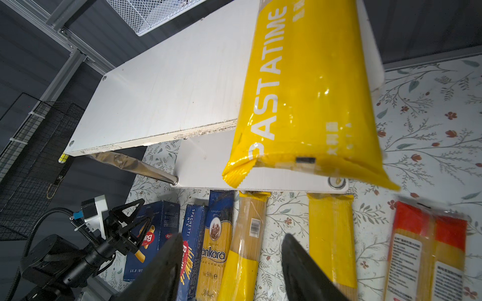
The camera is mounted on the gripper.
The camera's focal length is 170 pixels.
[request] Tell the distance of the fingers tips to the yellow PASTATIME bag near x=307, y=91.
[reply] 9.2 cm
